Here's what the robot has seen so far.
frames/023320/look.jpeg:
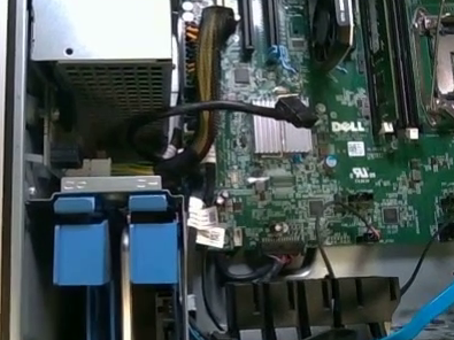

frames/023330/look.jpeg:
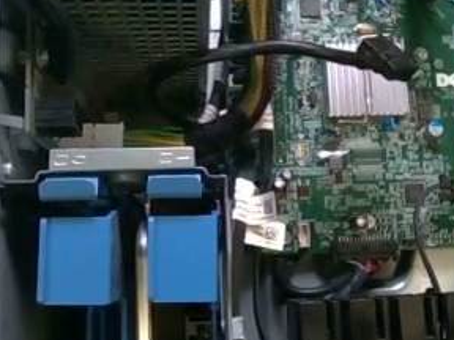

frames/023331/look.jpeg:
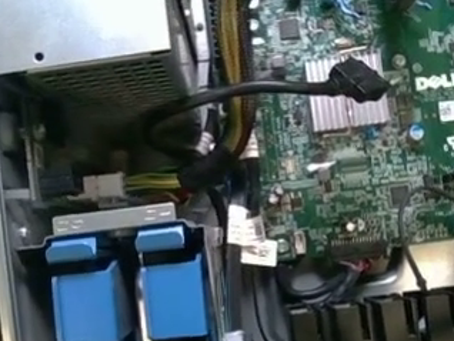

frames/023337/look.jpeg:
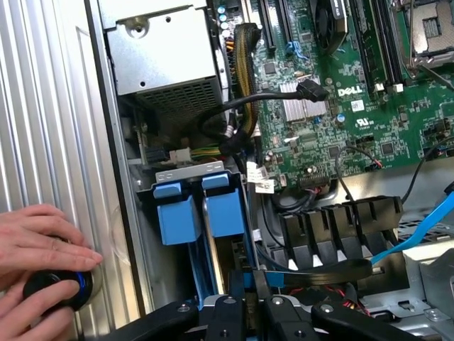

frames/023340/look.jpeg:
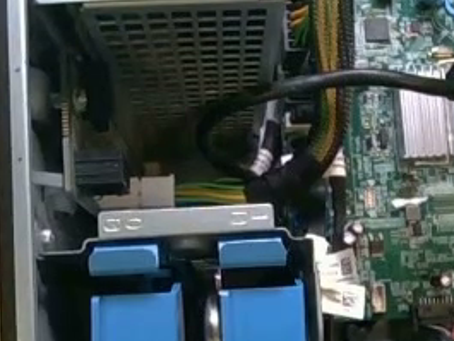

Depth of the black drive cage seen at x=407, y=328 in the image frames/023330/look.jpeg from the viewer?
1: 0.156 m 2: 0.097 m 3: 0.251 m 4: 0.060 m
3
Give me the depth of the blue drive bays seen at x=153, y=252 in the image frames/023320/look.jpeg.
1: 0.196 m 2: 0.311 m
1
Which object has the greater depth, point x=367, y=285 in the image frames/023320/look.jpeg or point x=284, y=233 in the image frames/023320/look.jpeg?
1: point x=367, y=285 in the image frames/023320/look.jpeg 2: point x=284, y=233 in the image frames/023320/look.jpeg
2
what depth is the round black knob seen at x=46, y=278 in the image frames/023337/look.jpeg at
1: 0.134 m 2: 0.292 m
2
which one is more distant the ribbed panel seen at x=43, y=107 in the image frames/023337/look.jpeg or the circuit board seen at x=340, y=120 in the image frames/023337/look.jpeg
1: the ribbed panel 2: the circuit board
1
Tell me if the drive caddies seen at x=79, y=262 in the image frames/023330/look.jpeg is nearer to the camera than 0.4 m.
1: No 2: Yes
2
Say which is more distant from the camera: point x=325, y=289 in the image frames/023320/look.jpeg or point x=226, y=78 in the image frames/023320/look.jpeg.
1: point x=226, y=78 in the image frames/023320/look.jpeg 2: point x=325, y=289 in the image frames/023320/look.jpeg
1
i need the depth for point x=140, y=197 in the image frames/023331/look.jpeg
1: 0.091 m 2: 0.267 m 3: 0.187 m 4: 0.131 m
2
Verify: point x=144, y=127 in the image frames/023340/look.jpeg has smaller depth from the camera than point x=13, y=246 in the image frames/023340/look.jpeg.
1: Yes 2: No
2
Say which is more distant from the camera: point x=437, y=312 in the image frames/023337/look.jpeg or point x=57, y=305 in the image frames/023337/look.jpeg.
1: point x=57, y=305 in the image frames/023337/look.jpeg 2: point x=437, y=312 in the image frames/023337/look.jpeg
1
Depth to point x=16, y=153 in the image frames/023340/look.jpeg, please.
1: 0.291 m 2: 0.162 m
2
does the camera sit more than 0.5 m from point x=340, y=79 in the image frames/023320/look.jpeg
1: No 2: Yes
1
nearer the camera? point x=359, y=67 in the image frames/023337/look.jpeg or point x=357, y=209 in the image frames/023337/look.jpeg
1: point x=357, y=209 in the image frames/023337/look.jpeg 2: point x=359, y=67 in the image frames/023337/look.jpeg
1
